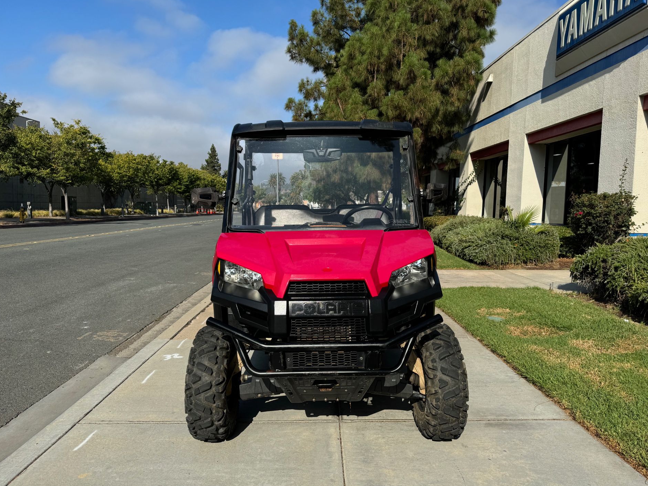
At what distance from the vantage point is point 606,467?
10.3 ft

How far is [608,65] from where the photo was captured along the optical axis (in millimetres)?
12279

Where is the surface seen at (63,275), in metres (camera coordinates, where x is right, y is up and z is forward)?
(-5.36, -0.66, 10.63)

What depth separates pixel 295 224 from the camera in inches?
161

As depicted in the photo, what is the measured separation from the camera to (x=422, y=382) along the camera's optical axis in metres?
3.52

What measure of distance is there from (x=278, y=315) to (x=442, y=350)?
110cm

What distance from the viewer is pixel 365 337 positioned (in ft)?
10.3

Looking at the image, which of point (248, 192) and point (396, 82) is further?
point (396, 82)

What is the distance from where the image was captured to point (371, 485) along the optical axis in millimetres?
2962

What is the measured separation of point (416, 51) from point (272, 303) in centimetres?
1655

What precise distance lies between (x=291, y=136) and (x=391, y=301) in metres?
1.62

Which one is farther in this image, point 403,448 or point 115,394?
point 115,394

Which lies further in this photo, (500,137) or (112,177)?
(112,177)

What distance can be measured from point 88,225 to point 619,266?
31.4 metres

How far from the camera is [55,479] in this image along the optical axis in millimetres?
3039

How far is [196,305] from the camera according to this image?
816 centimetres

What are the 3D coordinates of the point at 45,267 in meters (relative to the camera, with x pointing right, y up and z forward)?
(-6.30, -0.54, 11.73)

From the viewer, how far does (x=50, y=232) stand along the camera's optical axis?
81.2ft

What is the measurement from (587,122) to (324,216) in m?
11.8

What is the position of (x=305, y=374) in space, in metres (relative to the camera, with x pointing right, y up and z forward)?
(-0.11, -0.79, 3.12)

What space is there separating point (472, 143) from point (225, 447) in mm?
20372

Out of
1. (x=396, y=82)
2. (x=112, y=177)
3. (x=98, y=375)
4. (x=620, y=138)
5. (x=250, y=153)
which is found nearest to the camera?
(x=250, y=153)

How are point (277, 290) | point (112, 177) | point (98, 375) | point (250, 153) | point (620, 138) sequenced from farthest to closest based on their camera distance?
point (112, 177), point (620, 138), point (98, 375), point (250, 153), point (277, 290)
